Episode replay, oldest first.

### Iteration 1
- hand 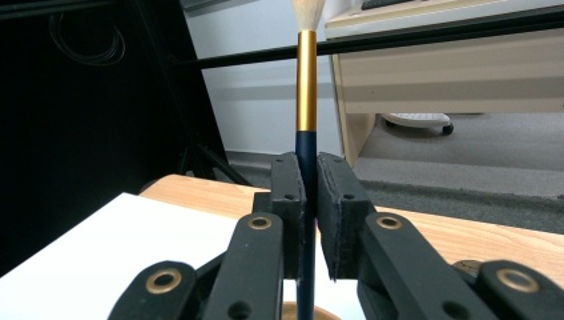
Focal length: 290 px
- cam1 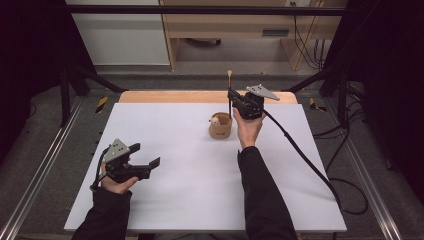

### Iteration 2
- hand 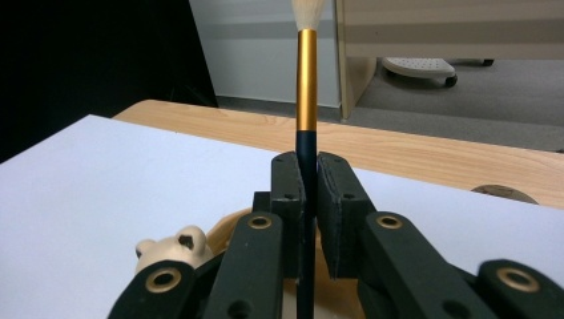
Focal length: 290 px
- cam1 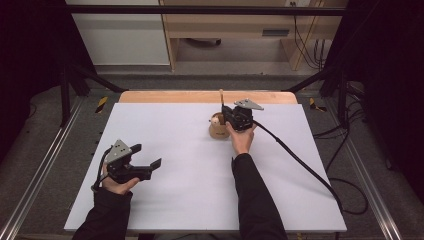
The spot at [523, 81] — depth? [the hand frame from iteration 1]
The spot at [523, 81] sits about 1038 mm away.
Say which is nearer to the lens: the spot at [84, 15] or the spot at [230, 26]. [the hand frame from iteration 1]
The spot at [84, 15], it seems.
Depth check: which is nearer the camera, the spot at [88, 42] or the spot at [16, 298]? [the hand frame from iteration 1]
The spot at [16, 298] is closer to the camera.
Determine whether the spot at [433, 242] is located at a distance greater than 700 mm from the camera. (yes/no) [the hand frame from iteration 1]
No.
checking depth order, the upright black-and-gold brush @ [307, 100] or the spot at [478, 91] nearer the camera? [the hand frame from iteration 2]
The upright black-and-gold brush @ [307, 100] is nearer the lens.
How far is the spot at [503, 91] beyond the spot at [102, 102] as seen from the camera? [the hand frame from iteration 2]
241 mm.
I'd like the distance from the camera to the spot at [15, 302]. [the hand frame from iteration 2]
That's 206 mm.
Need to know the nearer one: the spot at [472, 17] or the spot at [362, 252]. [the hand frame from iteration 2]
Pretty sure it's the spot at [362, 252].
